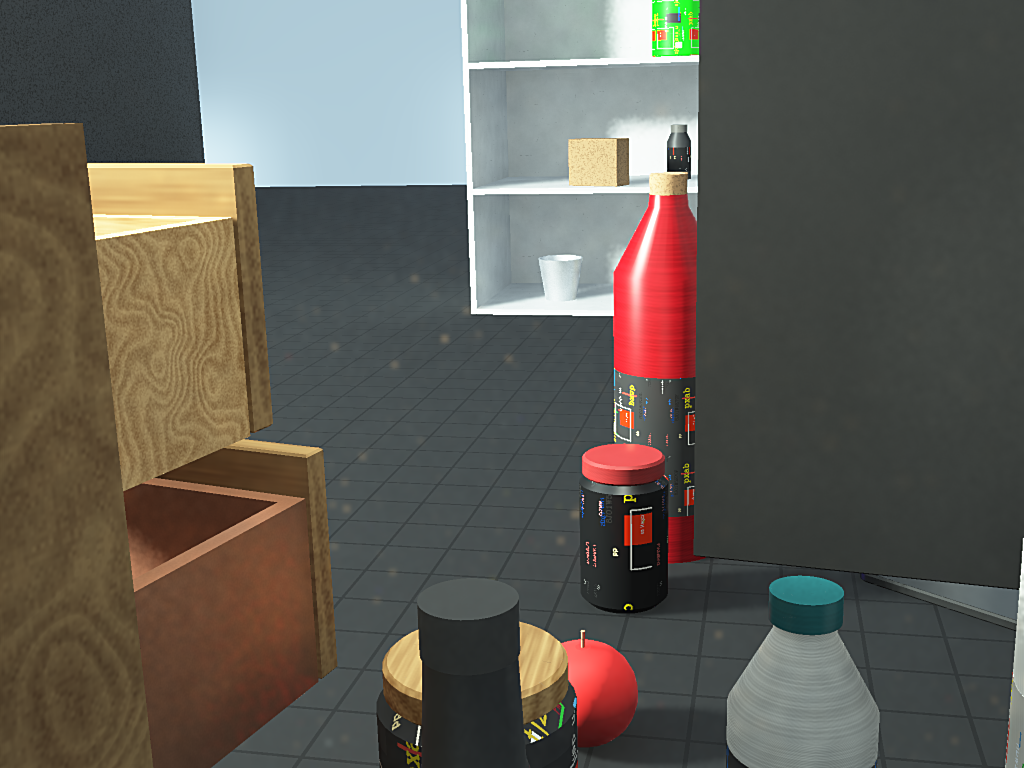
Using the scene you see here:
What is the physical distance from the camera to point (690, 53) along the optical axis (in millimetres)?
2052

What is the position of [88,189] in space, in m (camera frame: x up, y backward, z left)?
(0.055, -0.333, 0.119)

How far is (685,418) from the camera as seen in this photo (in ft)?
3.083

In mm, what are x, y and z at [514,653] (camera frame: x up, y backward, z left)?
(-78, -345, -1)

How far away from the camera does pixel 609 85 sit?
88.34 inches

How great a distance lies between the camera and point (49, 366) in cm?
32.5

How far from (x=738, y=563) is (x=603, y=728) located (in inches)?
12.64

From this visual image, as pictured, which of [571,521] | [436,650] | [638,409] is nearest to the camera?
[436,650]

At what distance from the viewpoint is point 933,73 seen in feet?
1.745

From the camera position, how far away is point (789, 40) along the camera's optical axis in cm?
54.9

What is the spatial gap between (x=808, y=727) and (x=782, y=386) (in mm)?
179

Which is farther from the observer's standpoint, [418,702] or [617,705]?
[617,705]

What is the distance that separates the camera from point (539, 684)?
0.468 metres

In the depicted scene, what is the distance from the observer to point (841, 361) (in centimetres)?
57.5

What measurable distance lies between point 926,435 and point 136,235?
0.377 meters

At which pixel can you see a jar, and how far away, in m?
[624, 528], 0.854 m

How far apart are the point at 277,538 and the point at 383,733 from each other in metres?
0.091

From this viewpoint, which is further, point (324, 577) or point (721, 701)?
point (721, 701)
